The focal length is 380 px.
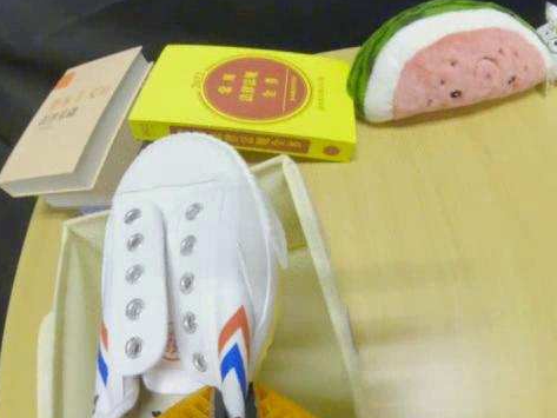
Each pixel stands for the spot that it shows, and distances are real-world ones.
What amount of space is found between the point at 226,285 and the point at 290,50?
26.21 inches

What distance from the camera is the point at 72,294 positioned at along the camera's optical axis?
255 mm

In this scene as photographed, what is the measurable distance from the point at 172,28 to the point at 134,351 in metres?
0.682

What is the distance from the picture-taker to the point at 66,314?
0.240m

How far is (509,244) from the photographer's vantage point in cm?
34.4

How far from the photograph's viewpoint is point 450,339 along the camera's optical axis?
307mm

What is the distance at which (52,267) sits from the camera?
451 millimetres

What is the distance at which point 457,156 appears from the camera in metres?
0.423

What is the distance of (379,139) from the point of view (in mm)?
461

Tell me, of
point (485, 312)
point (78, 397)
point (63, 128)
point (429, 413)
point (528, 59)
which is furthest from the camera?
point (63, 128)

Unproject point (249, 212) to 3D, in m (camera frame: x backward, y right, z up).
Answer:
(-0.154, -0.012, -0.002)

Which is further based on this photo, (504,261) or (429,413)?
(504,261)

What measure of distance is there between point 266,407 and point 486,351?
0.271 m

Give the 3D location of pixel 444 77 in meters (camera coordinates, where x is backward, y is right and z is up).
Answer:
(-0.391, 0.198, 0.177)

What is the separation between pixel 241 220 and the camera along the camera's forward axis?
0.152 m

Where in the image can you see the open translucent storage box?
[322,258]

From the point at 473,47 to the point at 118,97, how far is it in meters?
0.473

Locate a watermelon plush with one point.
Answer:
(451, 60)

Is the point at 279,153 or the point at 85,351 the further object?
the point at 279,153

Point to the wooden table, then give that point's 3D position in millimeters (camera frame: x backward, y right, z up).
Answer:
[543, 283], at (-307, 270, -82)
